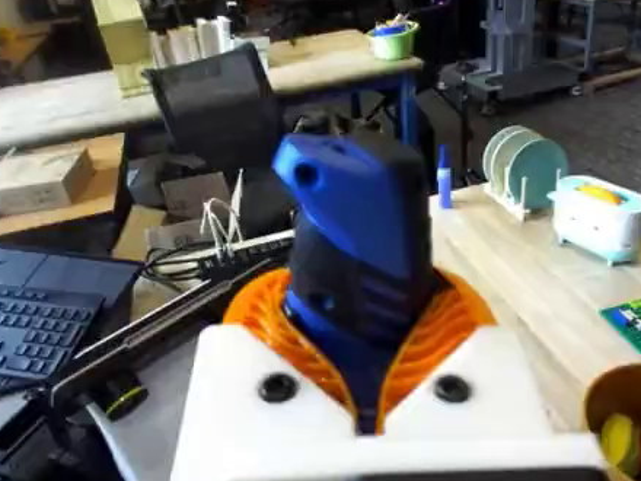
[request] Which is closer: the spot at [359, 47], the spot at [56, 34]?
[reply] spot at [359, 47]
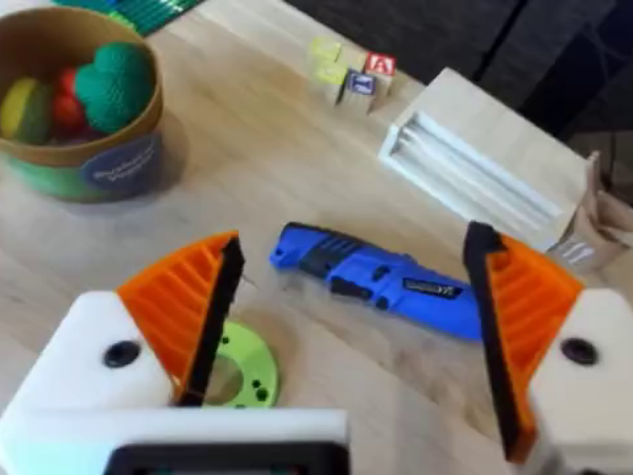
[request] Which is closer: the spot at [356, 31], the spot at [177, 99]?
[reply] spot at [177, 99]
